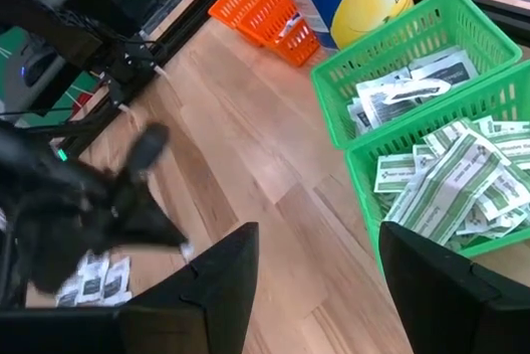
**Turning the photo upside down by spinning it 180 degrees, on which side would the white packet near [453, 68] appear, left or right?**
left

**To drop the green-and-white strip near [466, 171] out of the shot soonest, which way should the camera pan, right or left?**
left

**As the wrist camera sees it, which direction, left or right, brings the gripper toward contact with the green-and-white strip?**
right

